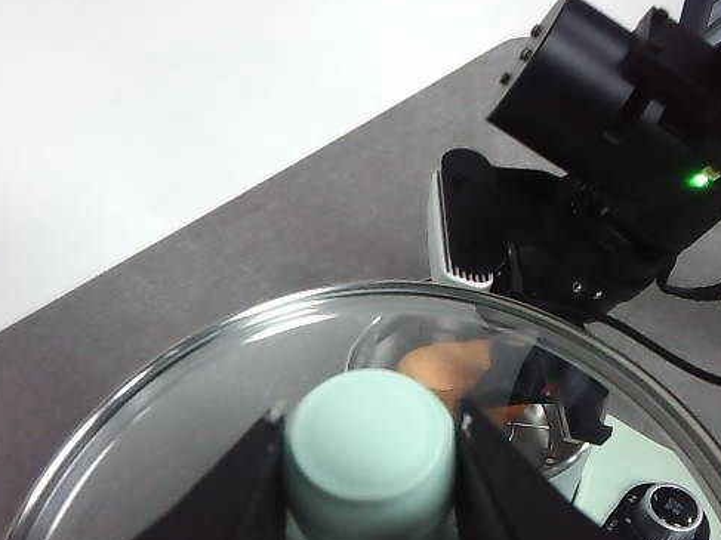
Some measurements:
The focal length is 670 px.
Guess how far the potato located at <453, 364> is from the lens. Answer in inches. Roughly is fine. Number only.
7
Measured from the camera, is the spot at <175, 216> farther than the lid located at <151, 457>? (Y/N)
Y
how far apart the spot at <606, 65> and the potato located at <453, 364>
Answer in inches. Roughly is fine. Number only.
5
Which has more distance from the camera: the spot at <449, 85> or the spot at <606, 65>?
spot at <449, 85>
